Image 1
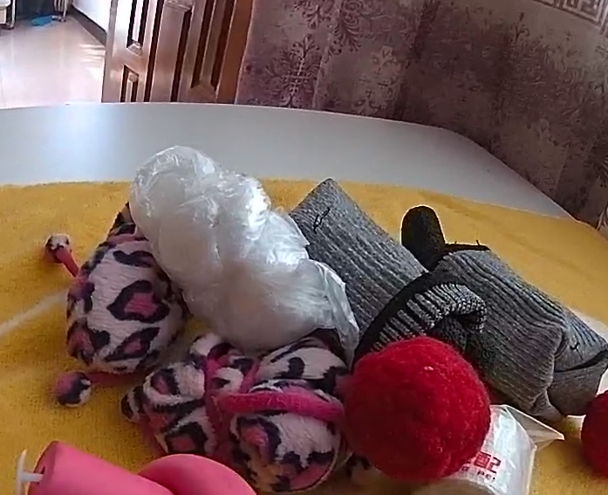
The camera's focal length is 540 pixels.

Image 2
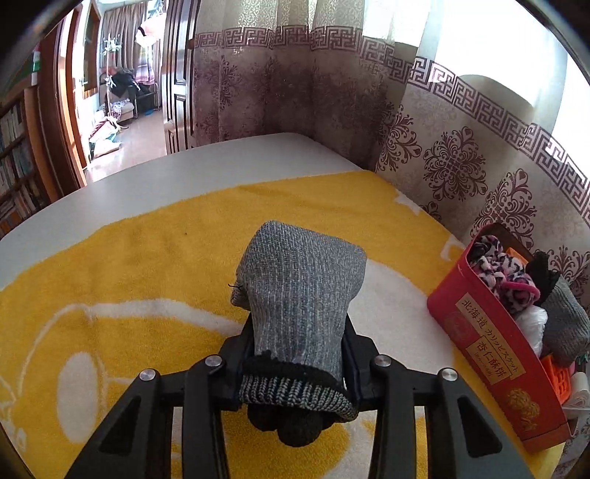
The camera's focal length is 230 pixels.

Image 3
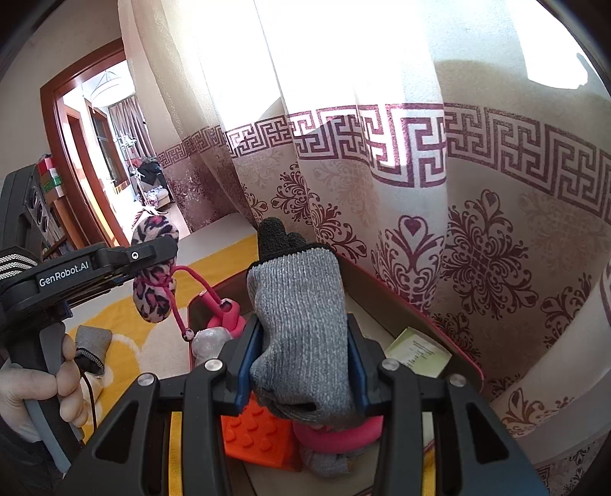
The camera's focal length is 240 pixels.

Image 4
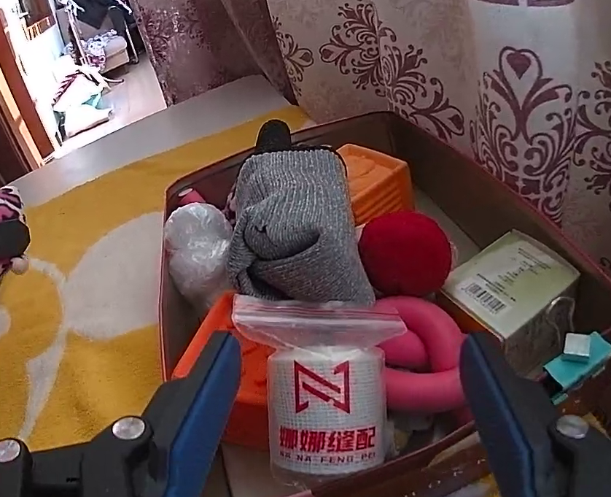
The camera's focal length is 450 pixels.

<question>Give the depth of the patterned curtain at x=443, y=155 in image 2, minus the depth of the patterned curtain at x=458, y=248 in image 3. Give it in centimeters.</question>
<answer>8.5 cm</answer>
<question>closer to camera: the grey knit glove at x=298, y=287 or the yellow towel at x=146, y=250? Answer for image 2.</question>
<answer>the grey knit glove</answer>
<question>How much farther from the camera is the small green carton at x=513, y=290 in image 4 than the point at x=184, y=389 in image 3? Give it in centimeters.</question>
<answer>10.6 cm</answer>
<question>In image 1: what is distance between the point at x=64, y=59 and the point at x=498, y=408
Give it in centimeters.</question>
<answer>346.6 cm</answer>
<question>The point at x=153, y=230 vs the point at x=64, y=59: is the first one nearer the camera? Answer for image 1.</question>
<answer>yes</answer>
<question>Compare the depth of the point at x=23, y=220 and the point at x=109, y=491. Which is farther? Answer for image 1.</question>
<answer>the point at x=23, y=220</answer>
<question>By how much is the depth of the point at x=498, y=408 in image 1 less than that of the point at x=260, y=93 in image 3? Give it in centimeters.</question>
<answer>12.2 cm</answer>
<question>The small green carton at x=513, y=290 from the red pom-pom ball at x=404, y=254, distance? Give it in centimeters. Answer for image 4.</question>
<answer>4.9 cm</answer>
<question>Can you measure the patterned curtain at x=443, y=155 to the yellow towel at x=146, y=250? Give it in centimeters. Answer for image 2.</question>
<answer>42.8 cm</answer>
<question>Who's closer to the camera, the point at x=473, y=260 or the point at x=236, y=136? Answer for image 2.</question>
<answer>the point at x=473, y=260</answer>
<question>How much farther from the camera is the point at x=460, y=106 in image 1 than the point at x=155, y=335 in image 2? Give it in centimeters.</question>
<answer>51.6 cm</answer>
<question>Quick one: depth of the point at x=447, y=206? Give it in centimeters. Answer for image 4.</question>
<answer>28.5 cm</answer>
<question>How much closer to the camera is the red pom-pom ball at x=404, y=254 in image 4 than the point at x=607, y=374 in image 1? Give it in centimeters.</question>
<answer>10.5 cm</answer>
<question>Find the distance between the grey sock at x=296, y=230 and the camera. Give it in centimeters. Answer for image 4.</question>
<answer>15.8 cm</answer>
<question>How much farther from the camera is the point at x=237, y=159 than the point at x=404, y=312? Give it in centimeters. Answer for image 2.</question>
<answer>15.6 cm</answer>
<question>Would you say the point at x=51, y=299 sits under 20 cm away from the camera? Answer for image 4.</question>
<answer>no</answer>
